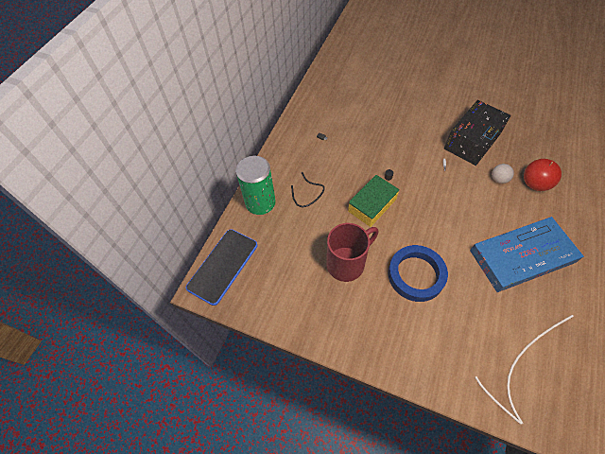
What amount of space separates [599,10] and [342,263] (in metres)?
1.17

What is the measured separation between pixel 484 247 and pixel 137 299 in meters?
0.72

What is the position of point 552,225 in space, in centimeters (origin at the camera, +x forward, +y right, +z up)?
(77.8, 49.1, 0.3)

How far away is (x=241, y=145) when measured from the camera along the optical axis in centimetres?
109.8

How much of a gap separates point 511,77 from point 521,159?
11.05 inches

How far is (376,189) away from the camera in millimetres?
826

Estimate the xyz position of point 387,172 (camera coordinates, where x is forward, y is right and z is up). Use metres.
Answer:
(0.874, 0.186, 0.120)

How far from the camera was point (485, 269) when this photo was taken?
75.5 cm

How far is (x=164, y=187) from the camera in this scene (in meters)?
0.82

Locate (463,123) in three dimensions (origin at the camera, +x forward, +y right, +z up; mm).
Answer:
(879, 358, 230)

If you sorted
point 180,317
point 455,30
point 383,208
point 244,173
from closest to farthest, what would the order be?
point 244,173, point 383,208, point 180,317, point 455,30

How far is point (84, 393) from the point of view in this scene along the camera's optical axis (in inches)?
55.92

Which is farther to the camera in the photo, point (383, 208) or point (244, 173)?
point (383, 208)

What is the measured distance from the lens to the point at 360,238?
741 millimetres

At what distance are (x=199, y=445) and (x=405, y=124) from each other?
120.0 cm

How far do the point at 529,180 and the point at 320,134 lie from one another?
464 mm

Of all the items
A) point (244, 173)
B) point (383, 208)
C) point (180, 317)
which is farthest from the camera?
point (180, 317)

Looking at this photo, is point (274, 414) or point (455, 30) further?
point (274, 414)

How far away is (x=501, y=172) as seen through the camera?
837mm

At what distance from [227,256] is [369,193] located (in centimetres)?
31.7

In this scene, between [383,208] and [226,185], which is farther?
[226,185]

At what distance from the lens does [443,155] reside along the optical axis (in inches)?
35.96

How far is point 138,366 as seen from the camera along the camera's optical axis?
1.46 m
